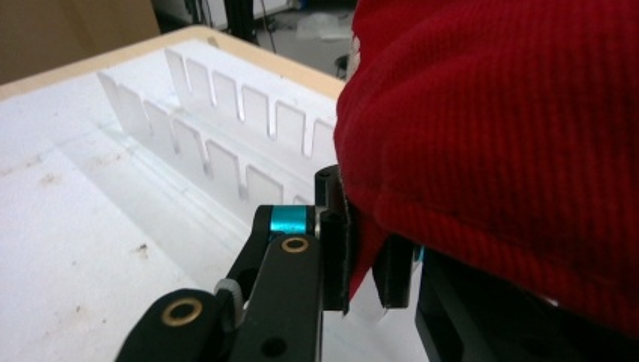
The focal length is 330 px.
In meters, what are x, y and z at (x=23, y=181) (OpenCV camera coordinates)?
(-0.252, 0.001, 0.277)

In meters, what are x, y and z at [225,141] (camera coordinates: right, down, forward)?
(-0.093, -0.039, 0.325)

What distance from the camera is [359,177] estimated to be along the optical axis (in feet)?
0.241

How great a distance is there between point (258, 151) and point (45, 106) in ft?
0.844

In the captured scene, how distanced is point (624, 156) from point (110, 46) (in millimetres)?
2019

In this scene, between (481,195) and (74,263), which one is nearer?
(481,195)

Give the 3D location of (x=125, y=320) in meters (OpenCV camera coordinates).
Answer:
(-0.116, 0.084, 0.194)

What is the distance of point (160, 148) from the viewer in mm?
284

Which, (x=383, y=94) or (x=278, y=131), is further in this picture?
(x=278, y=131)

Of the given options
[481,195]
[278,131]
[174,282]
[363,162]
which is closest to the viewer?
[481,195]

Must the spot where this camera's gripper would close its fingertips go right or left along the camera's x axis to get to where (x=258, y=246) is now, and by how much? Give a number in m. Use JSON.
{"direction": "left", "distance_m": 0.024}

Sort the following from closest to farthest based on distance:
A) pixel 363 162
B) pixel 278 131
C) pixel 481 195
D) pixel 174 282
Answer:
pixel 481 195 < pixel 363 162 < pixel 174 282 < pixel 278 131

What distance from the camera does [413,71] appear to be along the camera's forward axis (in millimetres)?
63

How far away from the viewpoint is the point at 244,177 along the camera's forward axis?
0.210 metres

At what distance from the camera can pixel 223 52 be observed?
18.45 inches

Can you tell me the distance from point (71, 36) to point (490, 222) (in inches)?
77.36

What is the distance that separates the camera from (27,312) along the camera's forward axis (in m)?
0.197

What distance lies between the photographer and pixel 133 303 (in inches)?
7.95

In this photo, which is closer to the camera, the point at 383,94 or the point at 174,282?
the point at 383,94

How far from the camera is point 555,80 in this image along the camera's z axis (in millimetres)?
44

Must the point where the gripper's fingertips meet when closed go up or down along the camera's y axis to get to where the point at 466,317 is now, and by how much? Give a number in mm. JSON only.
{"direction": "down", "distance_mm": 17}

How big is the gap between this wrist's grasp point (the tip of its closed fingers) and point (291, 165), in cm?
19.3

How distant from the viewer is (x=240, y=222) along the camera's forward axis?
24.9 centimetres

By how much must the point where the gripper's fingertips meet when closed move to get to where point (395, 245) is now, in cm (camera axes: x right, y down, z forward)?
(1.0, 0.9, -3.2)

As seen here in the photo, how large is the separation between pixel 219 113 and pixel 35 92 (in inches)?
9.33

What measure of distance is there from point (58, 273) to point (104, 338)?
6.5cm

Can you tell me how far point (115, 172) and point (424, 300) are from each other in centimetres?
29.5
